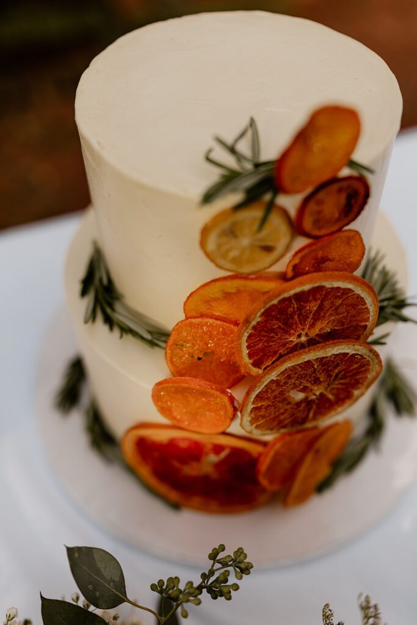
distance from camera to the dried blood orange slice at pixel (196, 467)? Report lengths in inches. 22.5
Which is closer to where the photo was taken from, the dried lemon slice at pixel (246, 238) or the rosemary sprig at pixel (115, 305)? dried lemon slice
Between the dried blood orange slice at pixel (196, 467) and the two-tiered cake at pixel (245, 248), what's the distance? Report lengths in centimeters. 16.0
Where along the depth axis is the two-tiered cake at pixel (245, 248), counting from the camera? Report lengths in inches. 18.2
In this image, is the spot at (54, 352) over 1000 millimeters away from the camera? No.
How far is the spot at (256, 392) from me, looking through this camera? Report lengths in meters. 0.493
